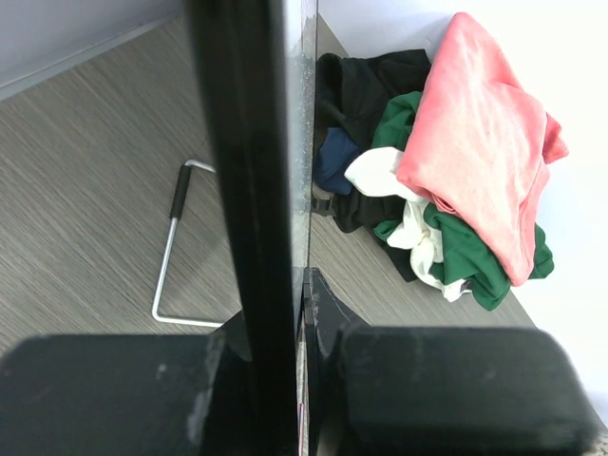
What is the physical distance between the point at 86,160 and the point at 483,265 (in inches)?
15.34

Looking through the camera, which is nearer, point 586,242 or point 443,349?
point 443,349

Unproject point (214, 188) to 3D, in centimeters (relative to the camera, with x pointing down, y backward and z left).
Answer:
(-4.1, -37.3, 9.1)

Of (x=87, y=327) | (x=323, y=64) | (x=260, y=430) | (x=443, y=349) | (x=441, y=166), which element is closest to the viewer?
(x=443, y=349)

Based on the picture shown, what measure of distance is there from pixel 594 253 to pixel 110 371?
0.680 m

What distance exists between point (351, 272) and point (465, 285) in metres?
0.154

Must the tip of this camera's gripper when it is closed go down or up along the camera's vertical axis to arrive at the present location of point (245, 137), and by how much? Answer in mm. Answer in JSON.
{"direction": "up", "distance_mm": 29}

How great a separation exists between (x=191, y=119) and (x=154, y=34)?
3.59 inches

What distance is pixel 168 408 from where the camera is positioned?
3.0 cm

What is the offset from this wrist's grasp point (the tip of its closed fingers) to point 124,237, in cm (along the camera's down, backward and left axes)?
(-1.1, -16.4, 14.9)

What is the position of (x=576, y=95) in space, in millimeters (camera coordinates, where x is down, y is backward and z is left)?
(-157, -429, -316)

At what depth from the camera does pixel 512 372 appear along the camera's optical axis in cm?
3.2

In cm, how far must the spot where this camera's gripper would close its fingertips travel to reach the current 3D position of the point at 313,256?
27.9

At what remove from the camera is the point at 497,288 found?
16.51 inches

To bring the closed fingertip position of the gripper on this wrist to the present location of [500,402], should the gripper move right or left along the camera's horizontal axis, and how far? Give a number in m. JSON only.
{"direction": "right", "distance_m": 0.019}

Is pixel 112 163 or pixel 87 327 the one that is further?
pixel 112 163

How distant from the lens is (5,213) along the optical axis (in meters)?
0.269

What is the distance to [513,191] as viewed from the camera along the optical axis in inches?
15.67

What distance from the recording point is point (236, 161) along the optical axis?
0.045 metres

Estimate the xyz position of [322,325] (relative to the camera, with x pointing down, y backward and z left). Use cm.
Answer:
(2.2, -8.8, -0.4)

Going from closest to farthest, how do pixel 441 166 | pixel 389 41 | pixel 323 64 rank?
pixel 441 166 < pixel 323 64 < pixel 389 41

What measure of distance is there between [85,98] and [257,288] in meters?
0.341

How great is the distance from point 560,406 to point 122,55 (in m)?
0.409

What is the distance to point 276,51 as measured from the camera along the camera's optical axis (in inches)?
1.57

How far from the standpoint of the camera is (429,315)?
526 millimetres

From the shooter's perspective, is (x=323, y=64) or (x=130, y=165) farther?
(x=323, y=64)

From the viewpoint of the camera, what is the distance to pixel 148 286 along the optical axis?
1.041 ft
